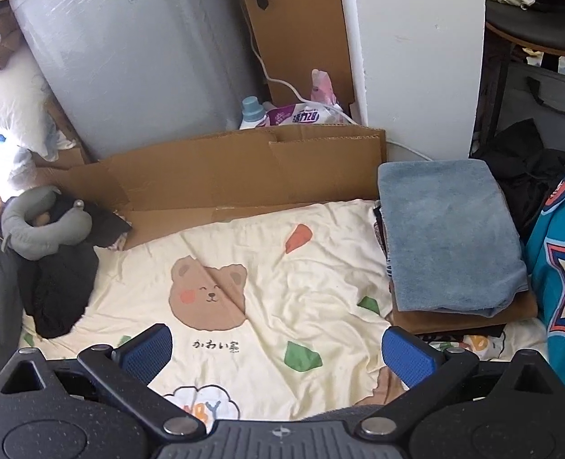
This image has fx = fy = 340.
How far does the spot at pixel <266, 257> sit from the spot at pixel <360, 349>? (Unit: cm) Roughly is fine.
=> 30
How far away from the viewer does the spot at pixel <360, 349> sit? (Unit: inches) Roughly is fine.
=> 22
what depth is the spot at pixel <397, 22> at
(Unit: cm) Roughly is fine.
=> 48
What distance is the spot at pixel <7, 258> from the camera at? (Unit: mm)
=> 712
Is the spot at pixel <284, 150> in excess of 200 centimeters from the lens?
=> No
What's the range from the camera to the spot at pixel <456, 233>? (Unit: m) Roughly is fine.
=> 0.53
